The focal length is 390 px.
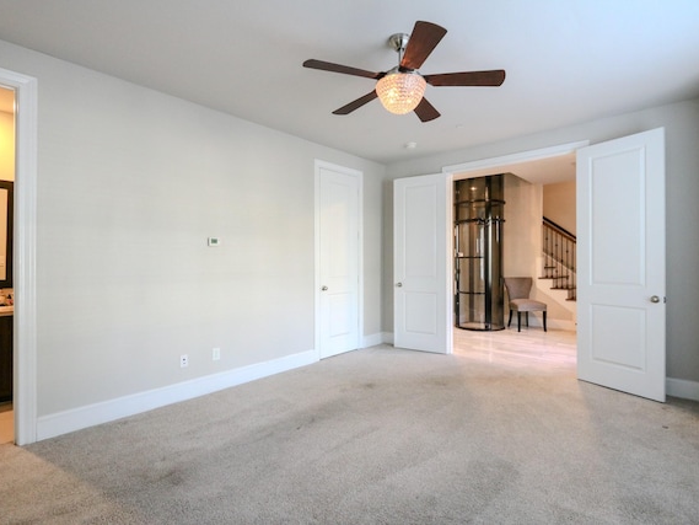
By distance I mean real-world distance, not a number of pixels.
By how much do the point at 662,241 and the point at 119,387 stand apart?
15.0 feet

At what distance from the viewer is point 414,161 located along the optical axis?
537cm

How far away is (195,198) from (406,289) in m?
2.91

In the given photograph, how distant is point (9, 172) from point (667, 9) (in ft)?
17.4

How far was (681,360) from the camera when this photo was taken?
10.9ft

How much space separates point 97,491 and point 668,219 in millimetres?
4650

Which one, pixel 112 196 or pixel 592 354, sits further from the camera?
pixel 592 354

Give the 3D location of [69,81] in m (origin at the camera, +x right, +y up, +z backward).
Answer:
(-1.99, 1.28, -2.87)

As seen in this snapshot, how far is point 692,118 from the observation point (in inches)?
128

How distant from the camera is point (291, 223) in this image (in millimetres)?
4394

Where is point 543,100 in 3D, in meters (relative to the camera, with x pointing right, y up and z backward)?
(1.69, 1.41, -3.32)

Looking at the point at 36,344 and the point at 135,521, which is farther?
the point at 36,344

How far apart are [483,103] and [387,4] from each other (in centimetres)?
160

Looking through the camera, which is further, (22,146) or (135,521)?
(22,146)

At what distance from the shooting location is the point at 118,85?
10.2ft

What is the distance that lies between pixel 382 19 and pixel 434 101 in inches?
48.8

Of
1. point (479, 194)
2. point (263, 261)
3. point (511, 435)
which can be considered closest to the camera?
point (511, 435)

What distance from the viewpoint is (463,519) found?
1.77m

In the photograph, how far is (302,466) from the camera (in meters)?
2.28

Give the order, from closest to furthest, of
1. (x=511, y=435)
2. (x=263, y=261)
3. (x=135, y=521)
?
(x=135, y=521) < (x=511, y=435) < (x=263, y=261)

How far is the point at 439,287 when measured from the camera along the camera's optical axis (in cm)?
497

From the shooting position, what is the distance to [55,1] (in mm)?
2182

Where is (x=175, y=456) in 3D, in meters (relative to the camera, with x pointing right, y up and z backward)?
(-1.06, -1.19, -2.44)
